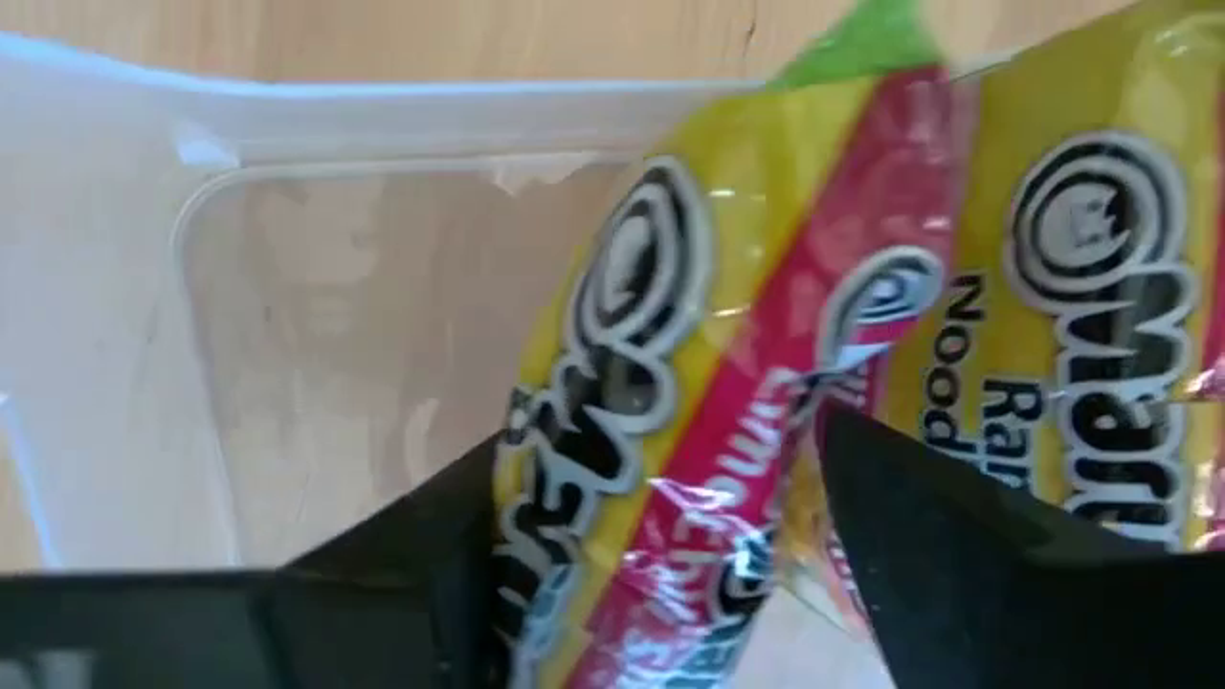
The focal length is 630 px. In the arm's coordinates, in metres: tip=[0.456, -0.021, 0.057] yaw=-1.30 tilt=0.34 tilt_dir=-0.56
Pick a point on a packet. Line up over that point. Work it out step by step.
Packet: pixel (758, 270)
Going straight down, the gripper lands at: (670, 448)
Gap right in the image ≈ -0.004 m
Gap up in the image ≈ 0.031 m
Image right, in the arm's axes = (cos(yaw), sin(yaw)) = (cos(-1.30), sin(-1.30)) = (0.267, -0.964)
Image up, in the arm's axes = (-sin(yaw), cos(yaw)) = (0.964, 0.267)
Move = gap right · image right + gap up · image up = -0.004 · (0.267, -0.964) + 0.031 · (0.964, 0.267) = (0.029, 0.012) m
Goal = tip + move = (0.456, -0.021) + (0.029, 0.012) = (0.485, -0.009) m
Distance to move = √(0.029² + 0.012²) = 0.031 m
Lined up before moving (within 0.02 m)? 0.031 ≥ 0.02, so no
